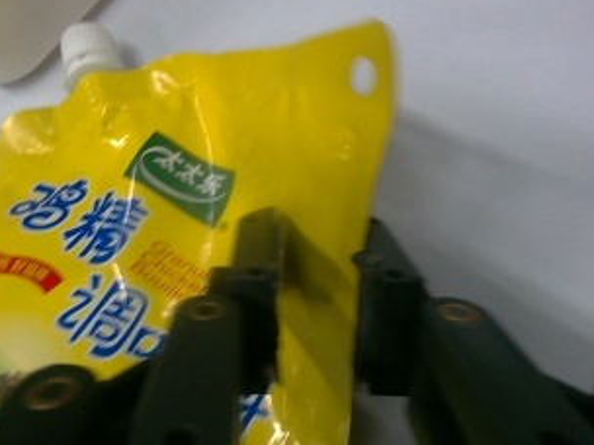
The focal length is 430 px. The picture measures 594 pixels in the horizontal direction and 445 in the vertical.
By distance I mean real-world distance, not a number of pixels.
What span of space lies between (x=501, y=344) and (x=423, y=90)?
0.317 ft

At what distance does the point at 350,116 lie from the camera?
0.329 ft

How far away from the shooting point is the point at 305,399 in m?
0.08

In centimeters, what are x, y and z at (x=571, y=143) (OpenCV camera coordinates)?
(7.7, -2.2, 12.6)

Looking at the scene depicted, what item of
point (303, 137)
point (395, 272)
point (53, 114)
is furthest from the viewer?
point (53, 114)

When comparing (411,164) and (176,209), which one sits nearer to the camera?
(176,209)

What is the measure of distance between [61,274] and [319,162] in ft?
0.25

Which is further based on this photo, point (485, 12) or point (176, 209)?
point (485, 12)

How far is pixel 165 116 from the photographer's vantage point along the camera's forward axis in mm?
113

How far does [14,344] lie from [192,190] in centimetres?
6.1

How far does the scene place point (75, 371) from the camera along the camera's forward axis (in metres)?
0.06

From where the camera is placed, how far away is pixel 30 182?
11.9 cm

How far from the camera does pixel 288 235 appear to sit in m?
0.09

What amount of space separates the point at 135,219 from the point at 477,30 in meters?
0.12

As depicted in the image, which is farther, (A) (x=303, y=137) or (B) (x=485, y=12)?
(B) (x=485, y=12)

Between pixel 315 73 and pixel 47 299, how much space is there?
92 mm

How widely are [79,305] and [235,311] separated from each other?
6.1 centimetres

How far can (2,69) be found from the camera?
155 mm

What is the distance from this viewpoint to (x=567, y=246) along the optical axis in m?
0.12

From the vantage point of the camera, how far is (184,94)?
115 mm

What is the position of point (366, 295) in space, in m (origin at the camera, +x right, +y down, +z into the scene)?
(0.012, 0.013, 0.077)

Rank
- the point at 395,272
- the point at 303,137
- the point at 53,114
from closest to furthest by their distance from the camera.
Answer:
1. the point at 395,272
2. the point at 303,137
3. the point at 53,114

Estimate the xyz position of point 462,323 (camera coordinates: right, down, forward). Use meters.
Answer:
(0.026, 0.016, 0.069)
